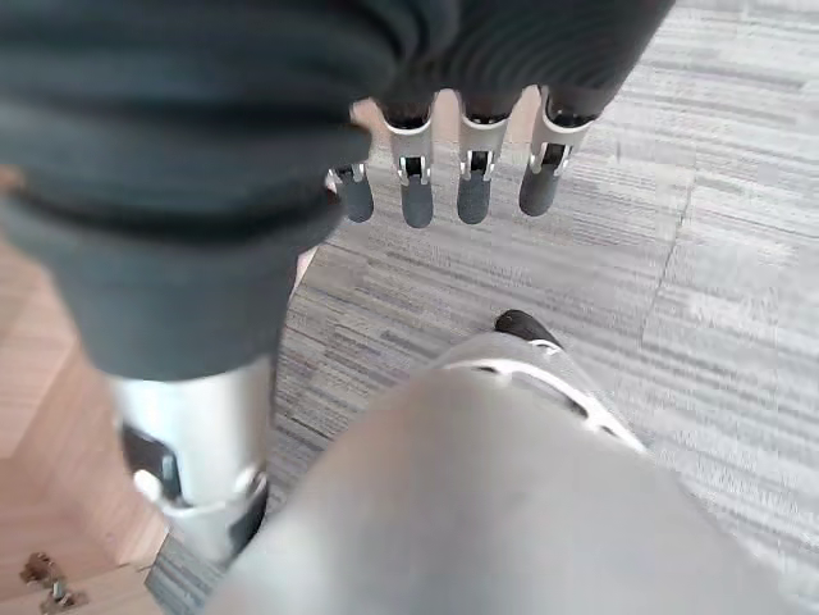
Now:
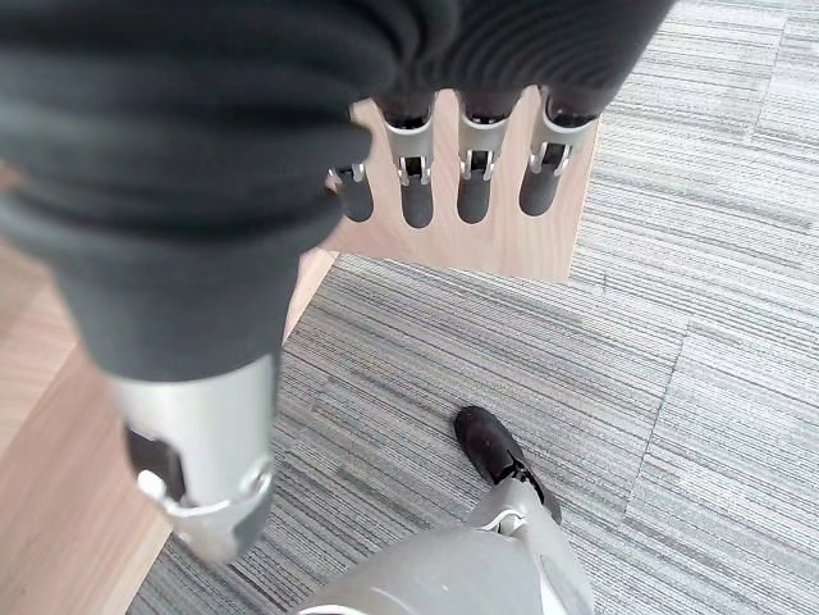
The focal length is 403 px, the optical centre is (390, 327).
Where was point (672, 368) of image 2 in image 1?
[681, 217]
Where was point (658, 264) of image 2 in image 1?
[666, 130]
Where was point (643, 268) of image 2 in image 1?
[652, 135]
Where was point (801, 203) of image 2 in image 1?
[794, 66]
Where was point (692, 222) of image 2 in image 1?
[697, 91]
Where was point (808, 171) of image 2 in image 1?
[801, 36]
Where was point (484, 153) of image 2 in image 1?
on the gripper
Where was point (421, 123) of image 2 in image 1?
on the gripper
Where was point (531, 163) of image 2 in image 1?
on the gripper
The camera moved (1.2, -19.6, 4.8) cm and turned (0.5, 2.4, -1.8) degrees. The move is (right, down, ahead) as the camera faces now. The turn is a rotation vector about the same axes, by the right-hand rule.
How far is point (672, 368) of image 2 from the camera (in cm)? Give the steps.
Match in image 1: (681, 217)
Lens distortion: small
Without the rotation = (681, 217) rotated by (-0.5, -2.4, 1.8) degrees = (659, 233)
Shift in y = 233 - 368 = -135 px
Pixels from centre = 233 - 327 = -94 px
Depth = (focal length × move down - pixels from centre × move ahead) / shift = (403 × (-19.6) - (-94) × 4.8) / (-135) = (-7898.8 - (-451.2)) / (-135) = -7447.6 / (-135) = 55.2 cm
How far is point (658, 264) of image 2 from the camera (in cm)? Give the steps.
Match in image 1: (666, 130)
Lens distortion: small
Without the rotation = (666, 130) rotated by (-0.5, -2.4, 1.8) degrees = (647, 148)
Shift in y = 148 - 264 = -116 px
Pixels from centre = 148 - 327 = -179 px
Depth = (focal length × move down - pixels from centre × move ahead) / shift = (403 × (-19.6) - (-179) × 4.8) / (-116) = (-7898.8 - (-859.2)) / (-116) = -7039.6 / (-116) = 60.7 cm
